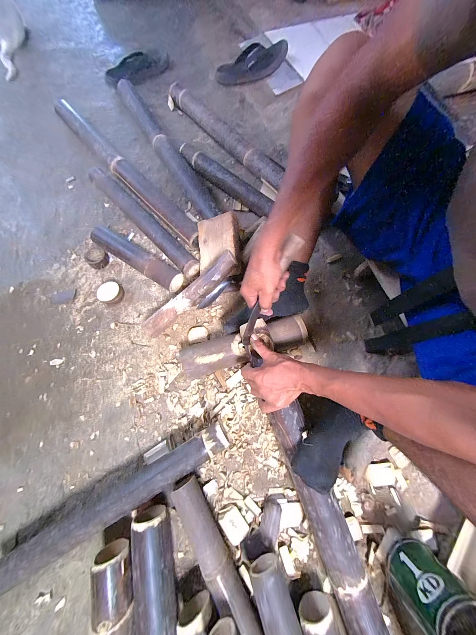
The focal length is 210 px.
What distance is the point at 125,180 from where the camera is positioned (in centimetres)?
65.5

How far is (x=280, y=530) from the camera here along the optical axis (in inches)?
16.80

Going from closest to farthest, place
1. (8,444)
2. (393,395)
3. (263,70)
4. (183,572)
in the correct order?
(393,395) → (183,572) → (8,444) → (263,70)

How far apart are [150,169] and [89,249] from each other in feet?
1.159

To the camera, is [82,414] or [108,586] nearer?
[108,586]

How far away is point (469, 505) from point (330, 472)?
0.633 feet

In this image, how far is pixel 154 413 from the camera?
49.3cm

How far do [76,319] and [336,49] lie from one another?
74.6 centimetres

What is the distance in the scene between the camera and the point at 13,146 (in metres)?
0.755

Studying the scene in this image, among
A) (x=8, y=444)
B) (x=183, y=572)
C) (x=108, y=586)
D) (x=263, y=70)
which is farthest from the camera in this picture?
(x=263, y=70)

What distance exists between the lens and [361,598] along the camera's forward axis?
348mm

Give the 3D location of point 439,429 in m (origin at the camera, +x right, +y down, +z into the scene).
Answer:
(0.236, 0.130, 0.243)

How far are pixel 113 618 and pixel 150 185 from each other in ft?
3.219

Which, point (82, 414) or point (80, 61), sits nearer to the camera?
point (82, 414)

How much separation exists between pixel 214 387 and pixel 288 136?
2.924 feet

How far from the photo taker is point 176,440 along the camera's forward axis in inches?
18.70

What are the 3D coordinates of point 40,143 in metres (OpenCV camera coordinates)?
(-0.721, -0.635, 0.759)

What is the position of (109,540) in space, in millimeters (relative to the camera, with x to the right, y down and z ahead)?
(-257, 444, 415)

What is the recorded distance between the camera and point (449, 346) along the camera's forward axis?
33.2 centimetres

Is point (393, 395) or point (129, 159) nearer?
point (393, 395)

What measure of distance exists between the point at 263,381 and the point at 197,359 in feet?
0.534

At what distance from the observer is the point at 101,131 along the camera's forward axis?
75.6 centimetres

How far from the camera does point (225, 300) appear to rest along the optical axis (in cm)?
58.6
